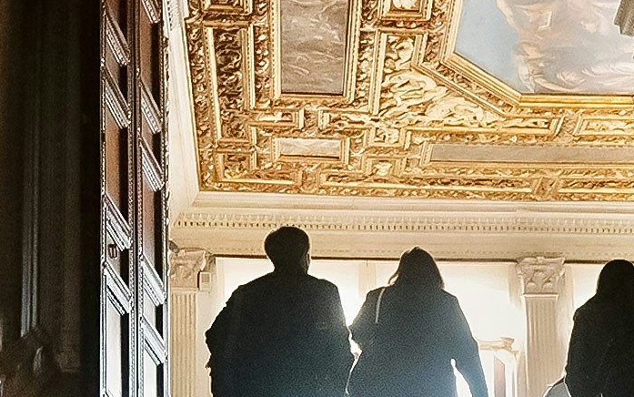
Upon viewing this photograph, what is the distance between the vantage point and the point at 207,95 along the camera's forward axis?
1715 centimetres

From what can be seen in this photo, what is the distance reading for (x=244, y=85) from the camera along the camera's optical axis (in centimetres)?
1705

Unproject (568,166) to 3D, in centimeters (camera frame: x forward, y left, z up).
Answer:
(1904, -231, 30)

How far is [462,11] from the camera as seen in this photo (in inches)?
621

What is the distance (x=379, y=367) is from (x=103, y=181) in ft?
4.83

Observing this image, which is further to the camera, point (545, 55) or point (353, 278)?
point (353, 278)

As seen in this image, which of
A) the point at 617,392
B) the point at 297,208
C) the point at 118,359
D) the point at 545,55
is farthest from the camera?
the point at 297,208

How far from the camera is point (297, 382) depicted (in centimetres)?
789

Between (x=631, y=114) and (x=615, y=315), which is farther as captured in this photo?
(x=631, y=114)

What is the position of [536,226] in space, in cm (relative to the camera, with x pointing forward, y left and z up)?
(2001, -212, -27)

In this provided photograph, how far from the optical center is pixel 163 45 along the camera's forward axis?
10330mm

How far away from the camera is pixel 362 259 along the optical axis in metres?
20.0

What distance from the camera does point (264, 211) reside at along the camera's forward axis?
19.6 meters

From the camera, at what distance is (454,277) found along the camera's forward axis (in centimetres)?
2056

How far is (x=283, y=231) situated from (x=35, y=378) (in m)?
1.15

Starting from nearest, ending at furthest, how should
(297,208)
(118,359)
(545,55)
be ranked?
(118,359)
(545,55)
(297,208)

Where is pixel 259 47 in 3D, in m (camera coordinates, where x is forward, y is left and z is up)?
(16.28, 0.45, 1.18)

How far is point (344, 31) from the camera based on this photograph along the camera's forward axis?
52.7ft

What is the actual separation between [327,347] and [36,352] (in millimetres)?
1276

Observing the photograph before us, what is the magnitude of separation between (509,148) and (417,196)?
1.45 m

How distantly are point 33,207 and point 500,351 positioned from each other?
1272cm

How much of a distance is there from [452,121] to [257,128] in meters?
1.70

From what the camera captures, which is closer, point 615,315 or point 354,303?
point 615,315
